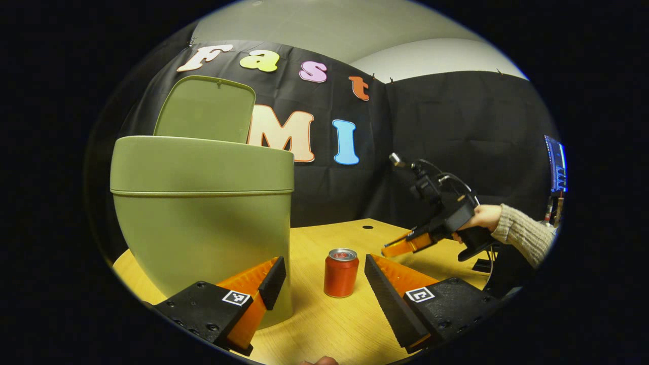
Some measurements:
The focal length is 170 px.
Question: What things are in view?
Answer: Bin, can, table, grippers, hand, letters, black backdrop

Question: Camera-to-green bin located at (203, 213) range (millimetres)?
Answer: 99 millimeters

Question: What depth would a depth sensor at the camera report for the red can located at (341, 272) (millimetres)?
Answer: 220 millimeters

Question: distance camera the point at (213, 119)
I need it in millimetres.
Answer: 208 millimeters

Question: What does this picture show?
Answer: A fisheye view from a gripper shows a red can and a green bin on a wooden table, with a person's hand holding another gripper device and colourful letters on a black backdrop.

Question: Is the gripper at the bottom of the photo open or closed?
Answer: Open

